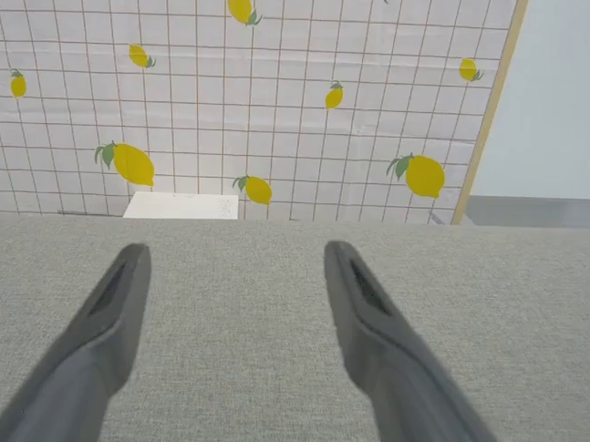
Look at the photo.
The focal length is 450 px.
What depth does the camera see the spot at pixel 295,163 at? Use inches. roughly 35.6 in
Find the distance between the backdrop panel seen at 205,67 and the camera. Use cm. roughly 79.1 cm
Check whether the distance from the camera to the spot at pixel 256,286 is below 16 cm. no
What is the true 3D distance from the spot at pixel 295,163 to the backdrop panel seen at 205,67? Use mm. roughly 252 mm
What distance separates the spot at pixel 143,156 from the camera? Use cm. roughly 85.9 cm
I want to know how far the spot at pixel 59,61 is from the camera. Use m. roughly 0.750 m
